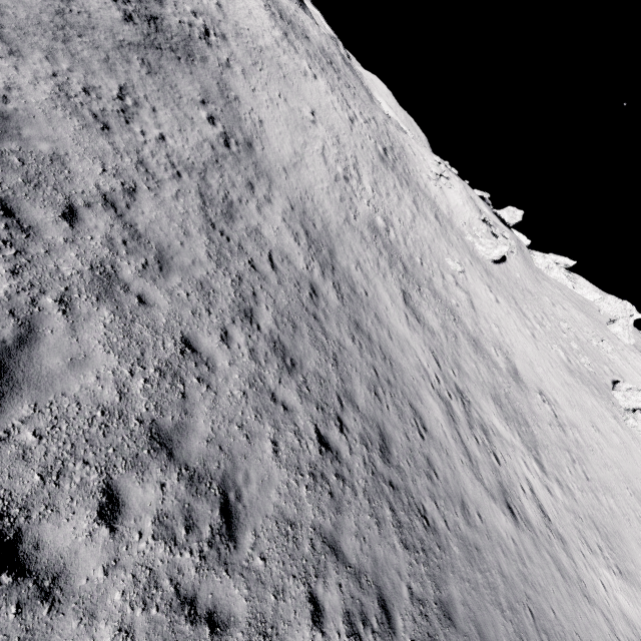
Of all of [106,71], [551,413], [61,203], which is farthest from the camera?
[551,413]

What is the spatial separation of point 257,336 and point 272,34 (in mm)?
28272

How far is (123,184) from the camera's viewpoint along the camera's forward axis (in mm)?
8352

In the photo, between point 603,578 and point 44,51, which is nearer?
point 44,51

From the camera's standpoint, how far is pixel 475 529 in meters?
11.0

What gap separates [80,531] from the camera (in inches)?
169

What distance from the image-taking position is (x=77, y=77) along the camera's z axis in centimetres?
925

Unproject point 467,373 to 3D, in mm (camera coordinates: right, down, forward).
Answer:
(8749, 3135, 19109)

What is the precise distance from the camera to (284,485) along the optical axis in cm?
682

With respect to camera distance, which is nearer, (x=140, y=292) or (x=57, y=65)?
(x=140, y=292)

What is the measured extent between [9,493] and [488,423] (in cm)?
1856

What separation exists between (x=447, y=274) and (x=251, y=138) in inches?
727

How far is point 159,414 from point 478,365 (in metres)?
19.8

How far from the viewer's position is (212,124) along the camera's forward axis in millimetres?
13297

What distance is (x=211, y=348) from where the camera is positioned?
7.50 metres

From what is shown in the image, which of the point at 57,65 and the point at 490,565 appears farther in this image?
the point at 490,565

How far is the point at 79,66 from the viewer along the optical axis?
955 centimetres

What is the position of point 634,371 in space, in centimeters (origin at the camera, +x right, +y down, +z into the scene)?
(3701, 596, 3778)

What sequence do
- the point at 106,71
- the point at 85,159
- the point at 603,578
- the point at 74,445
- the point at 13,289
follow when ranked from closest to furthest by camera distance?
the point at 74,445
the point at 13,289
the point at 85,159
the point at 106,71
the point at 603,578

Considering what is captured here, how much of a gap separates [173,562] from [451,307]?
22389mm

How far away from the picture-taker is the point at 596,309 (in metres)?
49.4

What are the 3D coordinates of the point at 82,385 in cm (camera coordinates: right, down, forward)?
(-389, 106, 524)

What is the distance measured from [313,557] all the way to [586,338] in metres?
44.6
